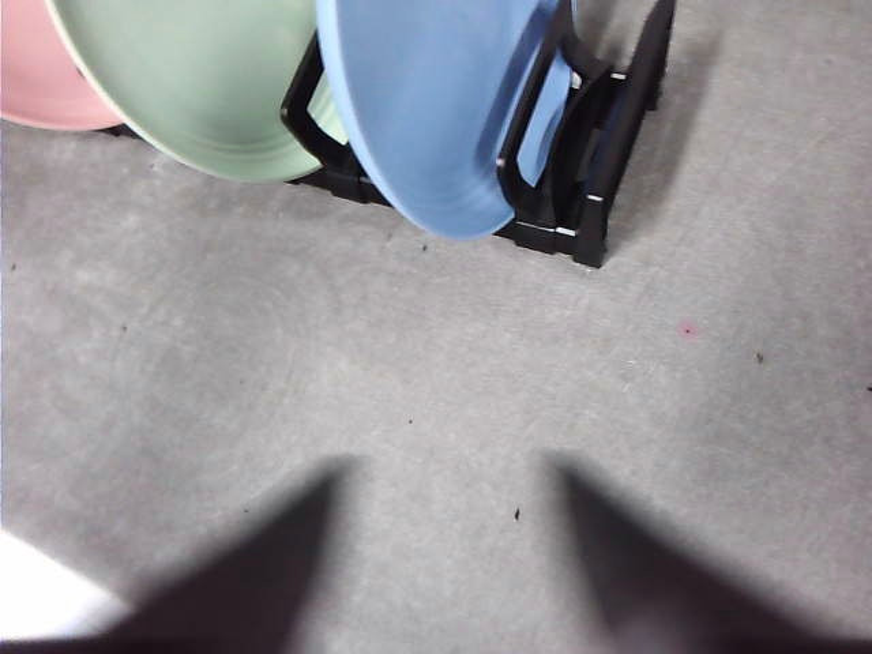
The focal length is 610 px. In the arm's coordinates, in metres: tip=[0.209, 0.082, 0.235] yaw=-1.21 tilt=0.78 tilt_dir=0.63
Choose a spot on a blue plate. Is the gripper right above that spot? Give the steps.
Blue plate: pixel (429, 96)
Spot straight below the gripper: (550, 529)
Offset right in the picture ≈ -0.036 m
Offset up in the picture ≈ 0.187 m
Picture right, in the arm's axes = (cos(yaw), sin(yaw)) = (cos(-1.21), sin(-1.21)) = (0.353, -0.936)
Picture up, in the arm's axes = (-sin(yaw), cos(yaw)) = (0.936, 0.353)
Move = offset right · picture right + offset up · picture up = -0.036 · (0.353, -0.936) + 0.187 · (0.936, 0.353) = (0.162, 0.100) m
Goal = tip + move = (0.209, 0.082) + (0.162, 0.100) = (0.371, 0.182) m
Distance to move = √(0.162² + 0.100²) = 0.190 m
Lined up (within 0.02 m)? 0.190 ≥ 0.02, so no
